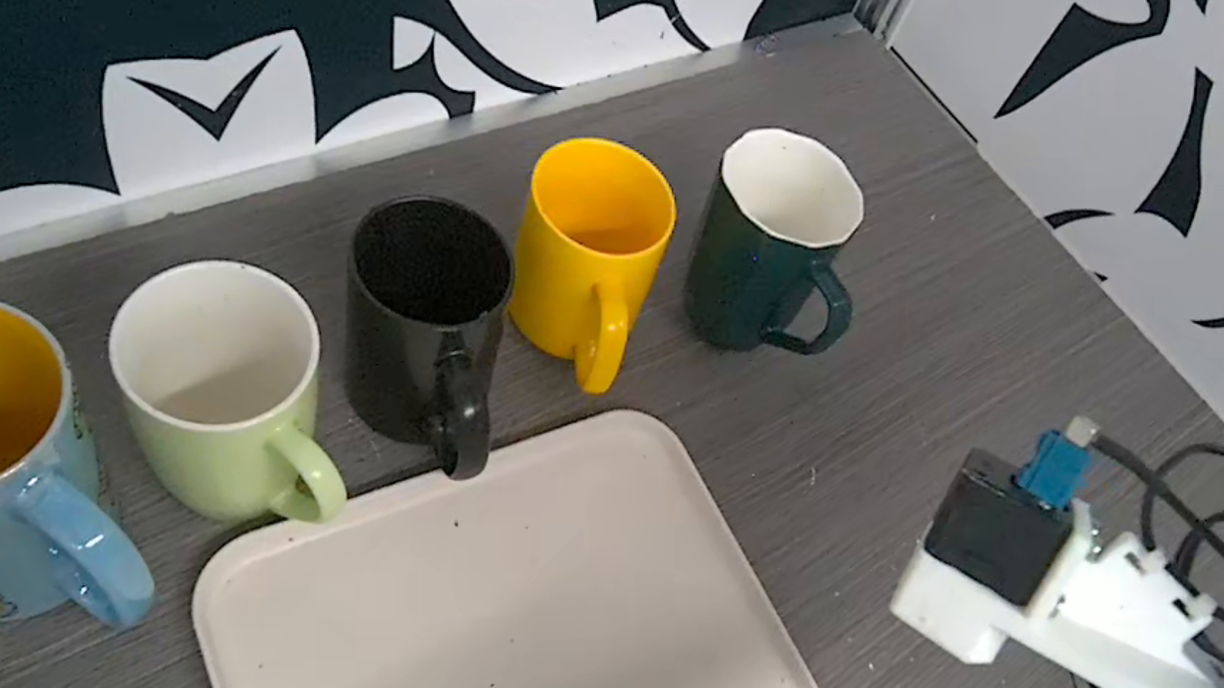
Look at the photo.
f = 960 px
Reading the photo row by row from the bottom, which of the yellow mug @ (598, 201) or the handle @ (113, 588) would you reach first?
The handle
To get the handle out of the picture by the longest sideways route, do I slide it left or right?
Right
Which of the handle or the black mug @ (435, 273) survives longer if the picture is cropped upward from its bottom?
The black mug
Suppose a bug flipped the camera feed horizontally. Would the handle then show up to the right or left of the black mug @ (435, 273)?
Right
